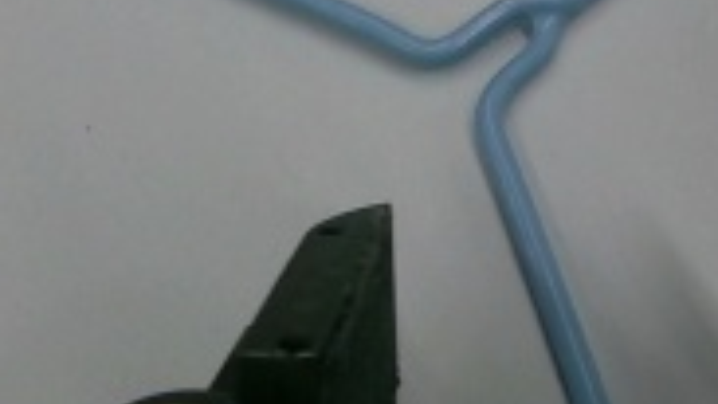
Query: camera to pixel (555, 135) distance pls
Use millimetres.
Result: 122 mm
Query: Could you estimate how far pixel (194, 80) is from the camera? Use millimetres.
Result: 133 mm
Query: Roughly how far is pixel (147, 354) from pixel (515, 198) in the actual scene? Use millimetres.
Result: 55 mm
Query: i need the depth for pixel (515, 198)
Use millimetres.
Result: 119 mm
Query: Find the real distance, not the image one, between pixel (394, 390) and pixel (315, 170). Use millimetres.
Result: 34 mm
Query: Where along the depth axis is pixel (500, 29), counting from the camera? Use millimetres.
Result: 129 mm
